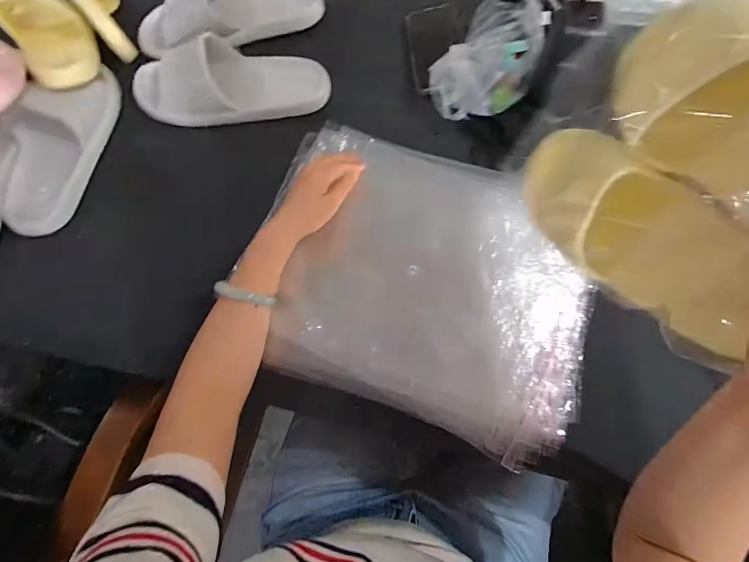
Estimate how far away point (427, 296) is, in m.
0.44
